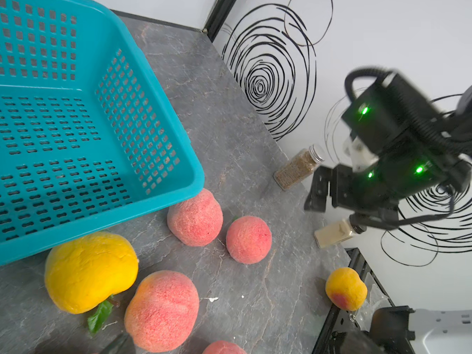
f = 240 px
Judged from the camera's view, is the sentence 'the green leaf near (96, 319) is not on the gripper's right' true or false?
true
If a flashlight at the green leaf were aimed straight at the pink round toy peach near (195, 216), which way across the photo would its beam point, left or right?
right
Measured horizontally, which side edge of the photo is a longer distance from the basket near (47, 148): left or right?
right
